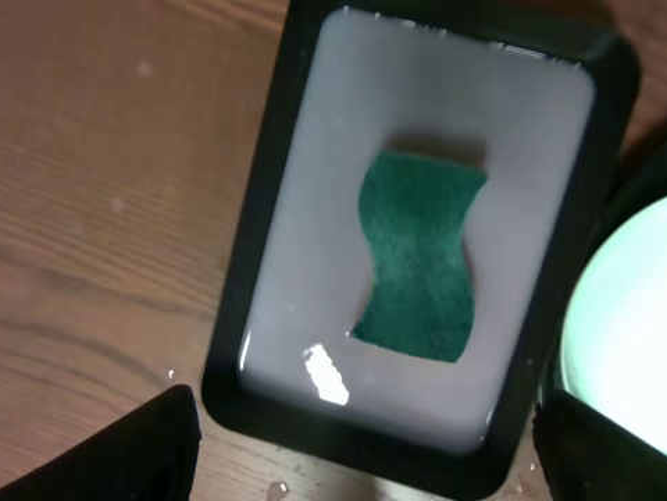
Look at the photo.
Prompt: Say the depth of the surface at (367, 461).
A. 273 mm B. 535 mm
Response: A. 273 mm

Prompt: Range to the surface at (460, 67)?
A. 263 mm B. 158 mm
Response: A. 263 mm

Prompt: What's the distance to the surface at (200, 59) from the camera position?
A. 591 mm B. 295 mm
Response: B. 295 mm

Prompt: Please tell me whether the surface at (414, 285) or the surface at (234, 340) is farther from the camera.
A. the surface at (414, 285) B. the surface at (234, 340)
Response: B. the surface at (234, 340)

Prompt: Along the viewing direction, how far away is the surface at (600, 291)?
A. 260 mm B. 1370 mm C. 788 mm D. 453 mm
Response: A. 260 mm

